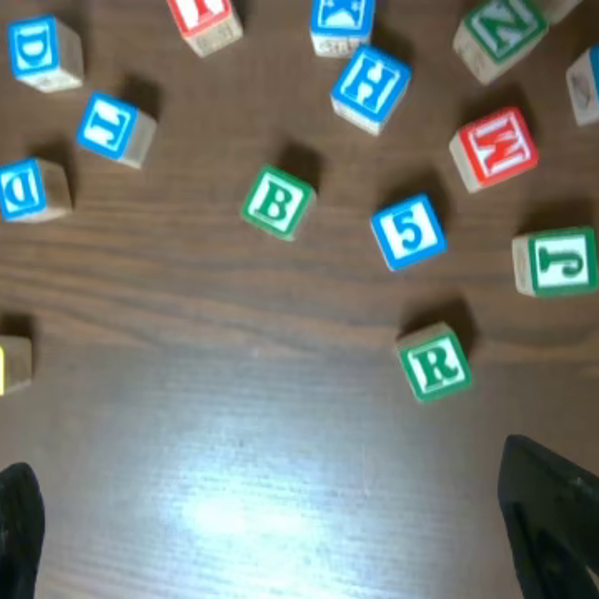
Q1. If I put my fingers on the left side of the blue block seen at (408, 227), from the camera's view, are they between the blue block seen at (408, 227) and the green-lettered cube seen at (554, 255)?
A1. No

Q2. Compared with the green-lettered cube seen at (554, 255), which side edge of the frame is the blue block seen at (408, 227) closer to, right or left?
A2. Left

